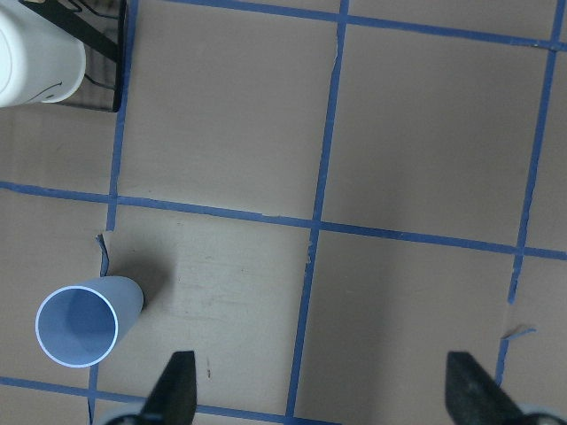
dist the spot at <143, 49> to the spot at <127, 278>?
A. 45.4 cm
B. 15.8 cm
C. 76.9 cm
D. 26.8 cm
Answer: D
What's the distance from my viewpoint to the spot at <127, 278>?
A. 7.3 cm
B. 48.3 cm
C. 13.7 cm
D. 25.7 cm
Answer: B
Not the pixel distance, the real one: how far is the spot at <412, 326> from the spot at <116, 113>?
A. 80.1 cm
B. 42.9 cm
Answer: B
